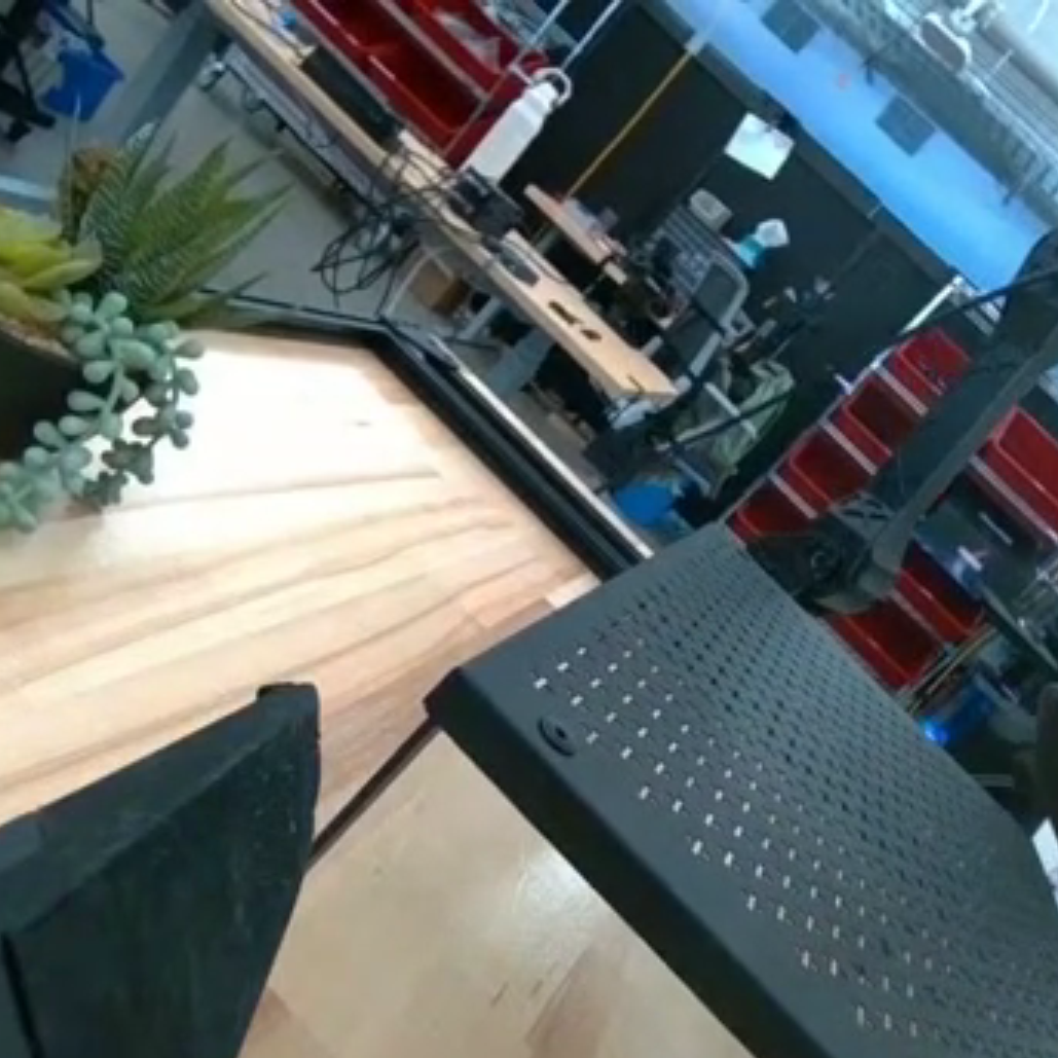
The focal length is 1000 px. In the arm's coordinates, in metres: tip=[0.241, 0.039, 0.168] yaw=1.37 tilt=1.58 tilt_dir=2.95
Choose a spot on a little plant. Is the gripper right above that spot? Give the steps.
Little plant: at (10, 309)
Going straight down, the gripper lands: below the picture
Error right in the picture ~ -0.166 m
Error up in the picture ~ 0.234 m
Picture right, in the arm's axes = (cos(yaw), sin(yaw)) = (cos(1.37), sin(1.37)) = (0.199, 0.980)
Picture up, in the arm's axes = (-sin(yaw), cos(yaw)) = (-0.980, 0.199)
Move = error right * picture right + error up * picture up = -0.166 * (0.199, 0.980) + 0.234 * (-0.980, 0.199) = (-0.262, -0.116) m
Target = tip + move = (0.241, 0.039) + (-0.262, -0.116) = (-0.021, -0.077) m
Distance to move = sqrt((-0.262)**2 + (-0.116)**2) = 0.287 m
Lined up (within 0.02 m)? 0.287 >= 0.02, so no
